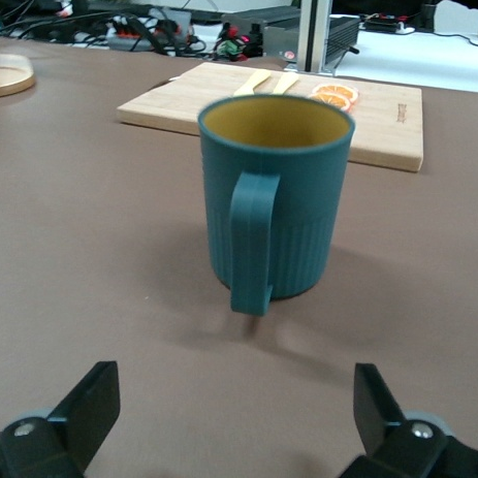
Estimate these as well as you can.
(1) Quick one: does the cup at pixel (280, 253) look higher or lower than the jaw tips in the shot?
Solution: higher
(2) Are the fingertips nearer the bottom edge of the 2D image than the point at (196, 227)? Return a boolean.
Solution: true
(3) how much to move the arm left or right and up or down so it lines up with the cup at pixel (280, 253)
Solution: 2.0 centimetres right / 4.8 centimetres up
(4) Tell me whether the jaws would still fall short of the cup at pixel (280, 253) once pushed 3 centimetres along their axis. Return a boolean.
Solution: true
